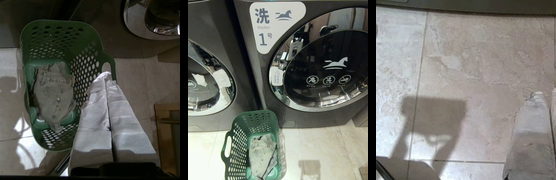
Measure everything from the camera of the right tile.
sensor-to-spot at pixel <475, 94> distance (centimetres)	79.0
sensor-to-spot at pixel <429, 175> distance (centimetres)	73.4
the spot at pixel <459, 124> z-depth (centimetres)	76.8
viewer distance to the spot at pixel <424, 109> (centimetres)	78.7
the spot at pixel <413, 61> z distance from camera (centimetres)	83.2
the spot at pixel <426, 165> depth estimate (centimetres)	74.3
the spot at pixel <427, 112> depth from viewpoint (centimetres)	78.5
